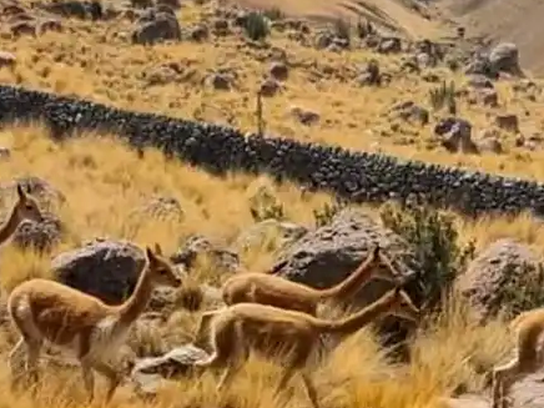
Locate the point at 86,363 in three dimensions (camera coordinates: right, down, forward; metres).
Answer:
(-1.12, 0.97, 7.49)

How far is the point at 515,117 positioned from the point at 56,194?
22.9 metres

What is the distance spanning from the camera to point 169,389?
7.53m

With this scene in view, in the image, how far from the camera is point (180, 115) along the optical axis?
29.4 meters

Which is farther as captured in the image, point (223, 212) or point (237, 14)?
point (237, 14)

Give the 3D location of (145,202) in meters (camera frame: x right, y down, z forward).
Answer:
(-1.61, -0.01, 15.78)

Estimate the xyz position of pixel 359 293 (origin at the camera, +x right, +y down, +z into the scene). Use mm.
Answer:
(686, 700, 9596)

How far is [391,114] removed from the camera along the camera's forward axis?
33.7 metres

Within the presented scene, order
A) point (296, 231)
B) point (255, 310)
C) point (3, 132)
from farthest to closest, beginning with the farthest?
point (3, 132)
point (296, 231)
point (255, 310)

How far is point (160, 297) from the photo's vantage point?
10.2 meters

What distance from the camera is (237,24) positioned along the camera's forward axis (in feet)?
151

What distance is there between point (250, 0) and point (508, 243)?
217ft

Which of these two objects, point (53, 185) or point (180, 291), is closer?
point (180, 291)

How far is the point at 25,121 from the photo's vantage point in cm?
2347

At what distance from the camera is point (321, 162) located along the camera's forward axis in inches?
831

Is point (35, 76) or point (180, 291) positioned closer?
point (180, 291)

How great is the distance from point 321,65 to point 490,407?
3358cm

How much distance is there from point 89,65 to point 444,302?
1035 inches

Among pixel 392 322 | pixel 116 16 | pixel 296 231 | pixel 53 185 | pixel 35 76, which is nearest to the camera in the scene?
pixel 392 322

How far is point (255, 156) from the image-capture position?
21.5 metres

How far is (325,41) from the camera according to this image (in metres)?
48.1

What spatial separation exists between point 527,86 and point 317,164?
26471 millimetres

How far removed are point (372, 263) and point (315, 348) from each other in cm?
177
